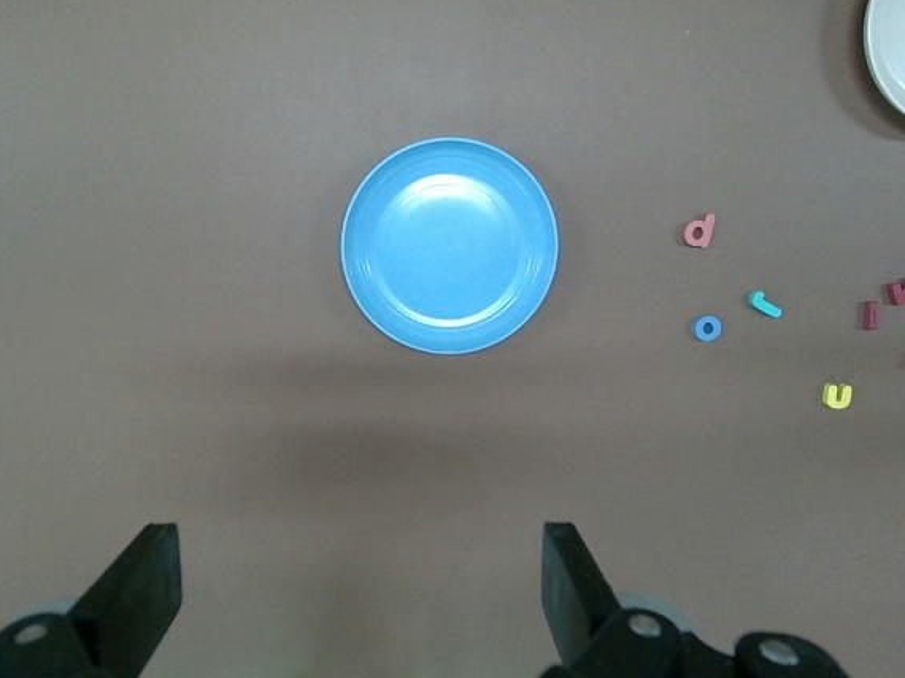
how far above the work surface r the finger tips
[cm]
Approx. 43.3 cm.
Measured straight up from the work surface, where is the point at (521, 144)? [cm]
Approx. 0.0 cm.
